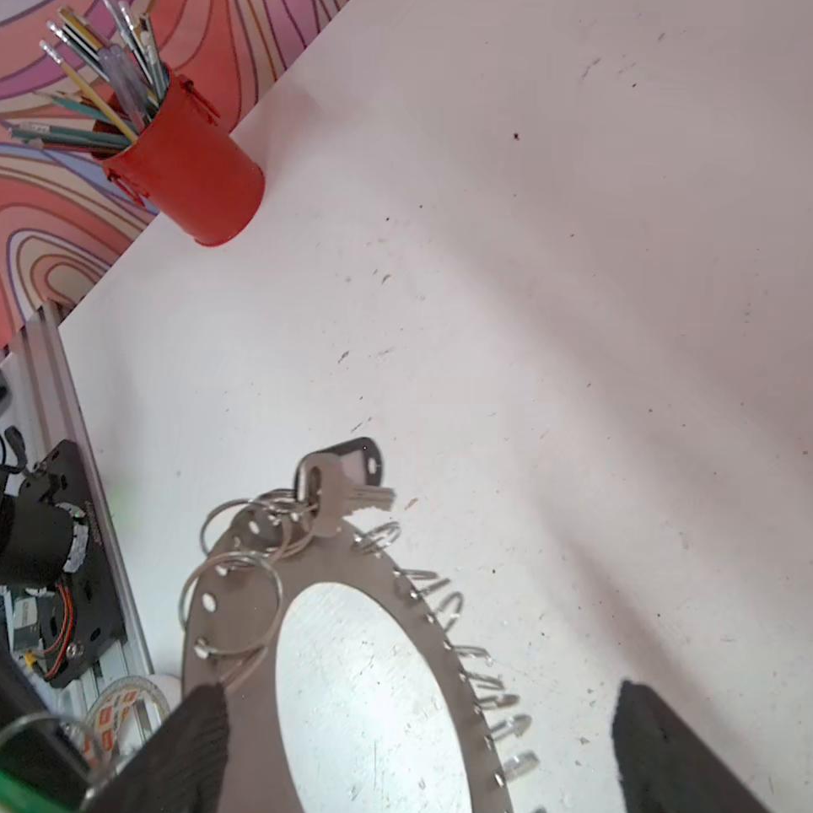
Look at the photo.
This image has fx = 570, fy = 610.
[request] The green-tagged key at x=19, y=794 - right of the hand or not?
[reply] no
